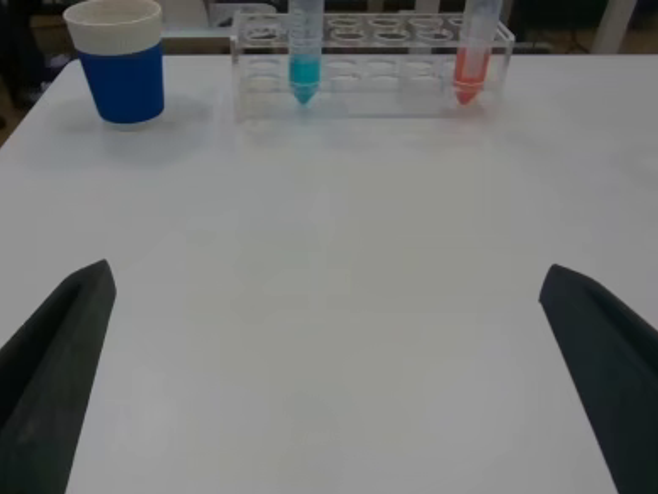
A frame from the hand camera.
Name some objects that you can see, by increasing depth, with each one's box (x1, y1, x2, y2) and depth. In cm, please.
- blue and white cup: [63, 0, 164, 125]; 42.5 cm
- tube with blue liquid: [288, 0, 325, 105]; 44.4 cm
- tube with red liquid: [453, 0, 502, 105]; 44.8 cm
- clear plastic tube rack: [232, 12, 514, 120]; 57.7 cm

